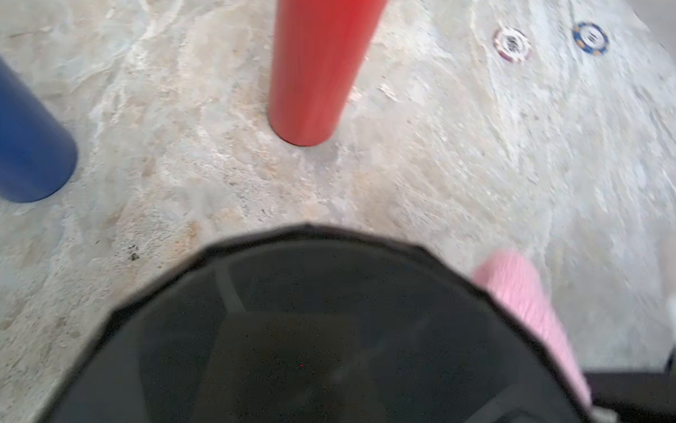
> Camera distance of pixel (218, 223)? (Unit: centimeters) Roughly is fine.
29
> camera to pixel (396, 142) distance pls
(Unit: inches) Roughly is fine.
13
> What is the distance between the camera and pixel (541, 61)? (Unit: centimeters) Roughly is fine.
40
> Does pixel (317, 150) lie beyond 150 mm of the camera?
Yes.
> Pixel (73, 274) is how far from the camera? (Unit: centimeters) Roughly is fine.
26
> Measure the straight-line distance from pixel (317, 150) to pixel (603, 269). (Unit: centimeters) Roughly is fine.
26
